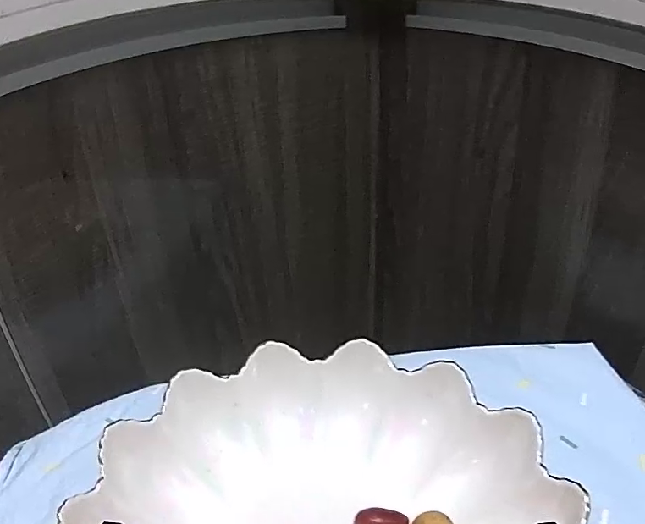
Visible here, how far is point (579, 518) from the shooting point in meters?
0.220

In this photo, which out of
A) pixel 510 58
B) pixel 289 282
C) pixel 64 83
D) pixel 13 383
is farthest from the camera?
pixel 289 282

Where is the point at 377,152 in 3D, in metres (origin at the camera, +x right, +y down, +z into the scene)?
(0.064, -0.130, 0.604)

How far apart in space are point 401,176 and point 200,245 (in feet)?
0.803

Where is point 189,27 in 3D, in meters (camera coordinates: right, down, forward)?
(-0.108, -0.202, 0.397)

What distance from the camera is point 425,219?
588 mm

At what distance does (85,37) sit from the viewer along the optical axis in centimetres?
34.0

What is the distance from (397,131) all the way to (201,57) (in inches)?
9.60

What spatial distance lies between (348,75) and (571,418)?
0.401 metres

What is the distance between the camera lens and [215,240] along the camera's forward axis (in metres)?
0.492

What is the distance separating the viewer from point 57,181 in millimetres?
364

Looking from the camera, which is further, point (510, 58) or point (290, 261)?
point (290, 261)

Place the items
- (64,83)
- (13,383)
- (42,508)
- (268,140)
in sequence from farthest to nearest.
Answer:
(268,140)
(13,383)
(64,83)
(42,508)

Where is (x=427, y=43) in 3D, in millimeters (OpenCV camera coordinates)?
(104, -230, 497)

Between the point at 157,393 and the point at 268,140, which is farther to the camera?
the point at 268,140

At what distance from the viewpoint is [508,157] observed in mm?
478

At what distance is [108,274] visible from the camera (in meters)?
0.422

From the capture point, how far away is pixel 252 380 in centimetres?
33.5

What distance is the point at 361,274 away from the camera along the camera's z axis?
671 mm

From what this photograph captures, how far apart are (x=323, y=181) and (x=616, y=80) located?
1.043 ft

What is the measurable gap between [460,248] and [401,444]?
0.961ft

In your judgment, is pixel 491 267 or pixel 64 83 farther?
pixel 491 267

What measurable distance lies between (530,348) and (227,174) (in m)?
0.316
